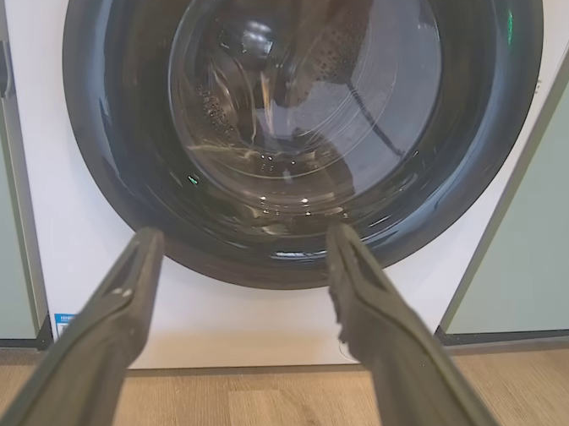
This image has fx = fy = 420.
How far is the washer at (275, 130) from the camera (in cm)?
44.6
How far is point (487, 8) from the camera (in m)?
0.402
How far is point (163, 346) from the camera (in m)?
0.600
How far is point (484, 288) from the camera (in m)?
0.658
